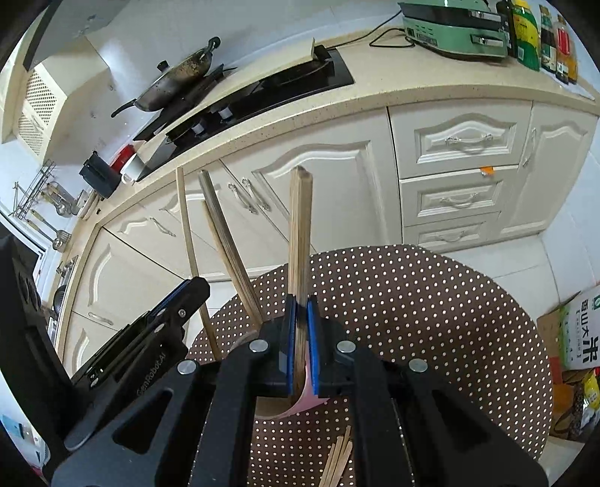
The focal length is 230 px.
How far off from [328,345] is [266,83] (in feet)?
2.219

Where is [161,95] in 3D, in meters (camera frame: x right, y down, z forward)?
(-0.425, -0.457, 0.503)

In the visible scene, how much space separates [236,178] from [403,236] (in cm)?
58.9

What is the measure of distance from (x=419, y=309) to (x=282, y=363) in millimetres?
218

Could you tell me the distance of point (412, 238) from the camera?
30.53 inches

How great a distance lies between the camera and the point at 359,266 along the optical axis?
29.3 cm

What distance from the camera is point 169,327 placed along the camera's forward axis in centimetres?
10.6

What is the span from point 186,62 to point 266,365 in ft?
2.454

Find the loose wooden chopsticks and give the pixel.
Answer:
(339, 464)

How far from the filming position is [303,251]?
116 millimetres

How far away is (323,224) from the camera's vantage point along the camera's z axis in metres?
0.733

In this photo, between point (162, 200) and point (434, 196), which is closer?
point (434, 196)

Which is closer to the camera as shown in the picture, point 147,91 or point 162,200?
point 147,91

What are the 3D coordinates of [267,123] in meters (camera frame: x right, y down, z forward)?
(-0.066, -0.245, 0.422)

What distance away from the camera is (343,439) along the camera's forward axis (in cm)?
18.4

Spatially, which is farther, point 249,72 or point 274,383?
point 249,72

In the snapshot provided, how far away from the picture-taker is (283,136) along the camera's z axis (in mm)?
454

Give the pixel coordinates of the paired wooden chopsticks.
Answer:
(300, 224)

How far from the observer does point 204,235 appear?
2.706ft
